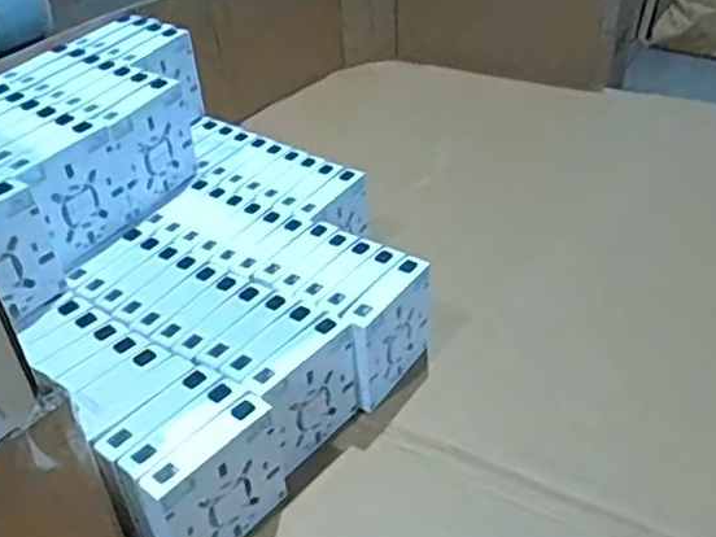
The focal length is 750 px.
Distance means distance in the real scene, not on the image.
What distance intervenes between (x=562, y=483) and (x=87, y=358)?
0.33 meters

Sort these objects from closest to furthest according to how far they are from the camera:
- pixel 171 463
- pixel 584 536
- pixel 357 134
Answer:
pixel 171 463, pixel 584 536, pixel 357 134

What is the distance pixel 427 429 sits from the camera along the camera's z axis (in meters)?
0.54

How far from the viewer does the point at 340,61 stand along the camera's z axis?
1.08 meters

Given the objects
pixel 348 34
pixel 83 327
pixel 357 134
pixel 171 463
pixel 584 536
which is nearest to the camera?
pixel 171 463

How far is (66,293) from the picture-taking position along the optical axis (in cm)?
54.1

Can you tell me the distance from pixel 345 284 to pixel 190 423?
15.6cm

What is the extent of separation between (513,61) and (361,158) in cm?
26.6

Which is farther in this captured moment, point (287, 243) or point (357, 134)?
point (357, 134)

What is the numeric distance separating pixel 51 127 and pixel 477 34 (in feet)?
2.11

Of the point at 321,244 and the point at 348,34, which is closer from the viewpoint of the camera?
the point at 321,244

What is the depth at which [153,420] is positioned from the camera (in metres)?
0.44

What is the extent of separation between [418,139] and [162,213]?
0.40m

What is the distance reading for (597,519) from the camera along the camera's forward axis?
1.543 ft

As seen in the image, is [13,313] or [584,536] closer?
[584,536]

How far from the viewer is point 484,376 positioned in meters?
0.59

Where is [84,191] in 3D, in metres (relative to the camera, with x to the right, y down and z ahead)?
(-0.204, -0.058, 0.564)

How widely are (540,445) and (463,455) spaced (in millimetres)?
58

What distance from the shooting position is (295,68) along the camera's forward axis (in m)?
1.04

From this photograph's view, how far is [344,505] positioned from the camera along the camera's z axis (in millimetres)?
491

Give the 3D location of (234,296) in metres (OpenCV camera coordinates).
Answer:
(-0.088, 0.020, 0.534)

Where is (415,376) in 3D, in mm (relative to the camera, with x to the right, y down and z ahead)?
(45, 84, 579)

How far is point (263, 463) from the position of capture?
18.29 inches
